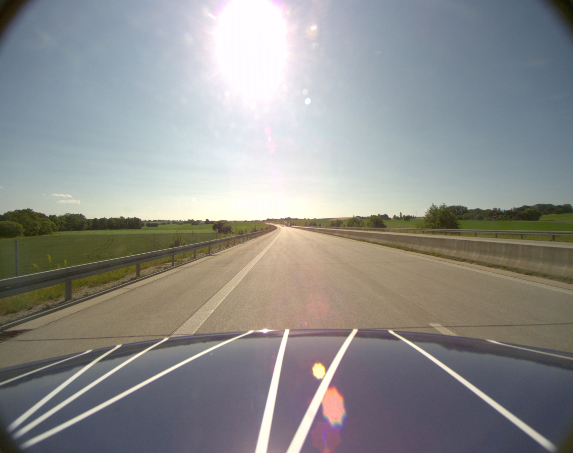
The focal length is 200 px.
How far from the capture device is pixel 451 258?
836cm

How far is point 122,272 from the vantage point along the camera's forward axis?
579 centimetres

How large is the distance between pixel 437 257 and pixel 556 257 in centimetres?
375

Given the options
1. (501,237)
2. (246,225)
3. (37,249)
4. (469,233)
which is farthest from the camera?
(37,249)

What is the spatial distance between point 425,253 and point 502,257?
3.34m

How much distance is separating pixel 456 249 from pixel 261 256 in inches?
356

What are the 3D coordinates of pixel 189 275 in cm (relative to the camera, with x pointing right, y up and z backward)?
(-359, -168, -732)

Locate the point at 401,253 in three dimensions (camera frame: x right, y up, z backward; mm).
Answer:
(6119, -1316, -10776)

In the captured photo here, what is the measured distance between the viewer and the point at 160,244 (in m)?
76.2

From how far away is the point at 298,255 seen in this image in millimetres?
11094

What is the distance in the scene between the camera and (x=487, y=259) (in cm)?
700

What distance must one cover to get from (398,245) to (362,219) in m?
64.1

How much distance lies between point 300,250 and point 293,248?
4.15 feet

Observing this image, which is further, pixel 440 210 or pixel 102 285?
pixel 440 210

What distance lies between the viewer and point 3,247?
211ft

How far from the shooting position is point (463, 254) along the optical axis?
26.2ft

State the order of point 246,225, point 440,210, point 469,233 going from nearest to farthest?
point 469,233 → point 440,210 → point 246,225

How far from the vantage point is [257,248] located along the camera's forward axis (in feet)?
51.6

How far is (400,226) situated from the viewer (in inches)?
1379

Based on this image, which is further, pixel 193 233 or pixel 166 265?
pixel 193 233

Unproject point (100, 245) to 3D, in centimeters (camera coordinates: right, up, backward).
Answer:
(-6577, -593, -7090)

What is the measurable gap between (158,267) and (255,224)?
61.0 m

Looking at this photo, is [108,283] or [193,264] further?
[193,264]
